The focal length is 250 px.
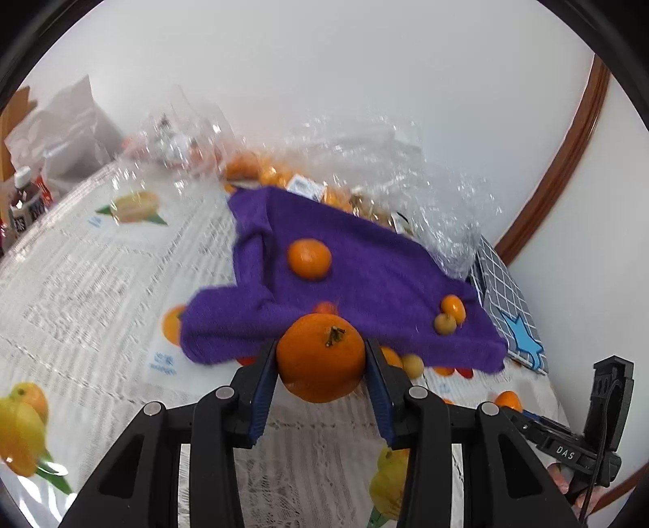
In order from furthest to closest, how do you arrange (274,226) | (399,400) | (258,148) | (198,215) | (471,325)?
(258,148) > (471,325) > (274,226) > (198,215) > (399,400)

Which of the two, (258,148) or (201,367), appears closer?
(201,367)

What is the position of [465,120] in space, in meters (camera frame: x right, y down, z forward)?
(0.321, -0.358, 0.396)

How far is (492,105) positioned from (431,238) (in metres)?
0.389

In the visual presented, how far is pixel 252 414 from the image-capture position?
2.73 inches

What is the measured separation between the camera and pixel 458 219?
0.392 metres

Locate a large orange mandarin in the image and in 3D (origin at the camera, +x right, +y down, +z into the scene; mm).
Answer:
(321, 358), at (0, 31, 98)

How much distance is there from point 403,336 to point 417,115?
45.3 centimetres

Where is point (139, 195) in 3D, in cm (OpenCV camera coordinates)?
(-19.0, -9.0, 19.8)

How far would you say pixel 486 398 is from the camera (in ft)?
0.744

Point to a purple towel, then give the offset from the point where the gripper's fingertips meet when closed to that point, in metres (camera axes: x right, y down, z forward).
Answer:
(365,268), offset (0.056, -0.051, 0.179)

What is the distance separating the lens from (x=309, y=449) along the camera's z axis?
4.92 inches

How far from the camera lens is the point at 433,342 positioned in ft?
0.666

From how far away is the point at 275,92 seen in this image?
347mm

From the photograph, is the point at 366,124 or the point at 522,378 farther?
the point at 366,124

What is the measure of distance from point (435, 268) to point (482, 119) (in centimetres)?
39.6

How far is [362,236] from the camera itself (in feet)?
1.163

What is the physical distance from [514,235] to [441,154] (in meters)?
0.384

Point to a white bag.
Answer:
(69, 134)

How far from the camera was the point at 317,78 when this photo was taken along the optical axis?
33.6 cm

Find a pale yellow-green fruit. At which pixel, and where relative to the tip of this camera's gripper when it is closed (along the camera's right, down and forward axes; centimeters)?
(445, 324), offset (14.6, 1.5, 13.2)
